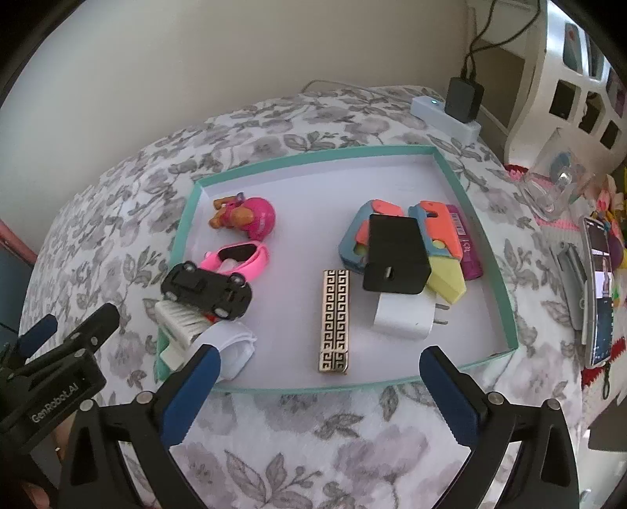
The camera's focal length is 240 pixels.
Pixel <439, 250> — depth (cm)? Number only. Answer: 16.7
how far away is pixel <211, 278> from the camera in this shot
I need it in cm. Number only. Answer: 17.3
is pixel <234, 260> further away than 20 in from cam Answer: No
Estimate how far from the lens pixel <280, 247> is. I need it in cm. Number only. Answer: 23.0
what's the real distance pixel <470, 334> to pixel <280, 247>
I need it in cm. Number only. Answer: 19.1
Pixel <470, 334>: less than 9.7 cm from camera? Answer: No
